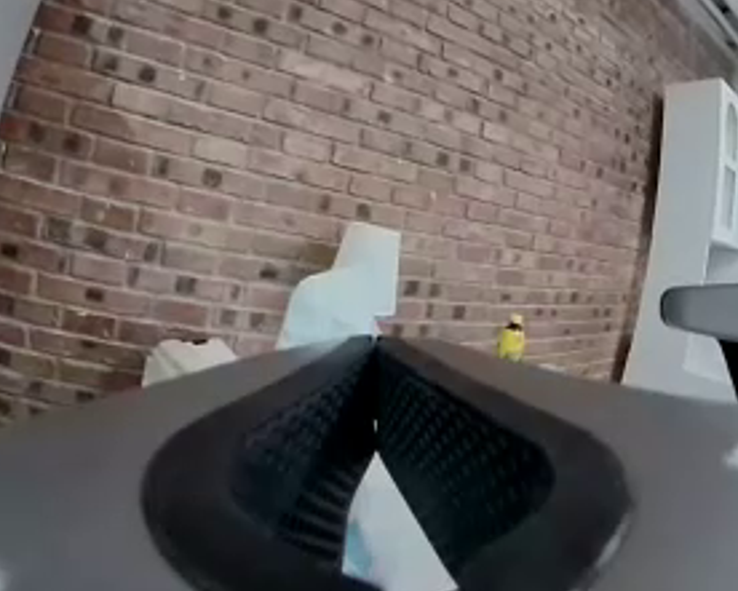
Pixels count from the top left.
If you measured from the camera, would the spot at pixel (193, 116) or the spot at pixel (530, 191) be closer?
spot at pixel (193, 116)
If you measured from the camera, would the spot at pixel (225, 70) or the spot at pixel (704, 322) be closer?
spot at pixel (704, 322)
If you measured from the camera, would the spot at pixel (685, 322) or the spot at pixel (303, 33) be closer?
spot at pixel (685, 322)
